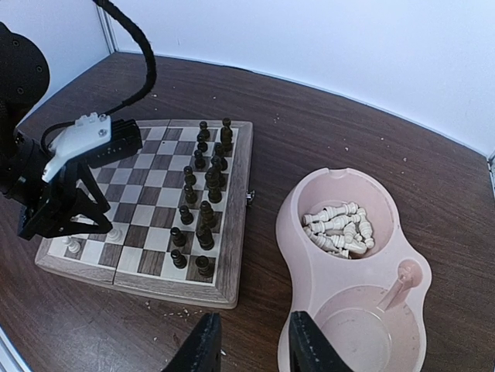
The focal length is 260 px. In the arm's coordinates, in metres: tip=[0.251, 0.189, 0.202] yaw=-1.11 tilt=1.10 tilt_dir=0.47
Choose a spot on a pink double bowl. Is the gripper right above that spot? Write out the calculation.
Pink double bowl: at (365, 301)
Spot straight below the gripper: (257, 351)
Gap right in the picture ≈ 0.118 m
Gap up in the picture ≈ 0.043 m
Picture right, in the arm's axes = (cos(yaw), sin(yaw)) = (cos(-1.11), sin(-1.11)) = (0.445, -0.896)
Picture up, in the arm's axes = (-sin(yaw), cos(yaw)) = (0.896, 0.445)
Move = gap right × picture right + gap up × picture up = 0.118 × (0.445, -0.896) + 0.043 × (0.896, 0.445) = (0.091, -0.087) m
Goal = tip + move = (0.251, 0.189) + (0.091, -0.087) = (0.342, 0.102) m
Length of the move = √(0.091² + (-0.087)²) = 0.126 m
Lined up (within 0.02 m)? 0.126 ≥ 0.02, so no
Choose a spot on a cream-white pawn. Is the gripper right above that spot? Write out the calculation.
Cream-white pawn: at (365, 226)
Spot straight below the gripper: (257, 351)
Gap right in the picture ≈ 0.141 m
Gap up in the picture ≈ 0.140 m
Picture right, in the arm's axes = (cos(yaw), sin(yaw)) = (cos(-1.11), sin(-1.11)) = (0.445, -0.896)
Picture up, in the arm's axes = (-sin(yaw), cos(yaw)) = (0.896, 0.445)
Move = gap right × picture right + gap up × picture up = 0.141 × (0.445, -0.896) + 0.140 × (0.896, 0.445) = (0.188, -0.064) m
Goal = tip + move = (0.251, 0.189) + (0.188, -0.064) = (0.439, 0.125) m
Length of the move = √(0.188² + (-0.064)²) = 0.199 m
Lined up (within 0.02 m)? 0.199 ≥ 0.02, so no
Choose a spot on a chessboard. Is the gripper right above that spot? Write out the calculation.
Chessboard: at (141, 186)
Spot straight below the gripper: (257, 351)
Gap right in the picture ≈ -0.158 m
Gap up in the picture ≈ 0.202 m
Picture right, in the arm's axes = (cos(yaw), sin(yaw)) = (cos(-1.11), sin(-1.11)) = (0.445, -0.896)
Picture up, in the arm's axes = (-sin(yaw), cos(yaw)) = (0.896, 0.445)
Move = gap right × picture right + gap up × picture up = -0.158 × (0.445, -0.896) + 0.202 × (0.896, 0.445) = (0.111, 0.231) m
Goal = tip + move = (0.251, 0.189) + (0.111, 0.231) = (0.362, 0.420) m
Length of the move = √(0.111² + 0.231²) = 0.256 m
Lined up (within 0.02 m)? 0.256 ≥ 0.02, so no
